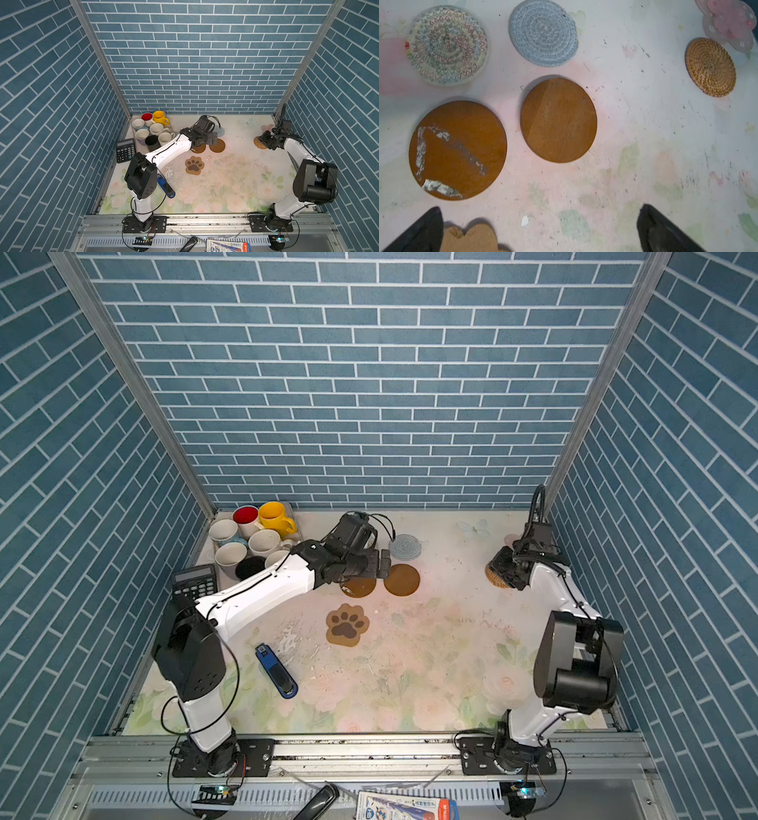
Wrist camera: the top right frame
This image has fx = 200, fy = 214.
Question: What would it take, sideways and vertically, for the arm to point at the white woven round seen at (x=447, y=45)? Answer in a sentence.
Answer: It needs 121 millimeters to the left and 27 millimeters up.

Question: Give me the side offset to the light blue woven round seen at (x=543, y=32), measured from the fingertips. Answer in a sentence.
Answer: That's 9 millimeters to the right.

Question: Vertically, in the gripper's view, how far is the light blue woven round seen at (x=543, y=32) from the jaws' center line? Tell me briefly.
Answer: A correction of 35 millimeters up.

Question: how far ahead along the gripper direction is the white woven round seen at (x=447, y=45)
Answer in a sentence.
Answer: I'd say 207 millimeters.

